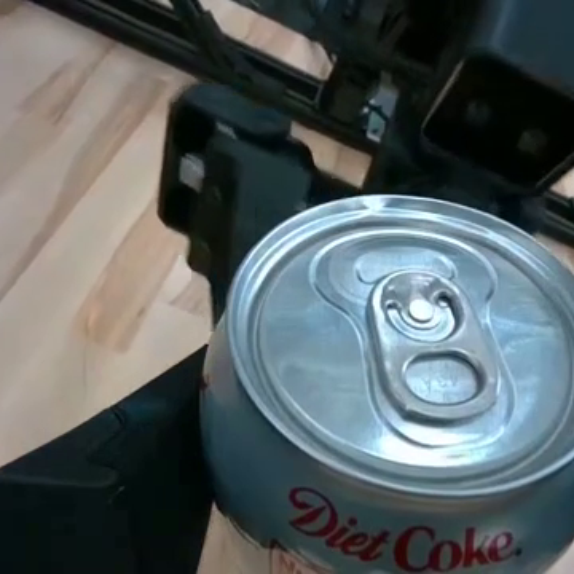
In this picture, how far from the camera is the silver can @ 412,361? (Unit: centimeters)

Roughly 7 centimetres.

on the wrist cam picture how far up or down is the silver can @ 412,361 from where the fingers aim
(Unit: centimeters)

2 centimetres up.

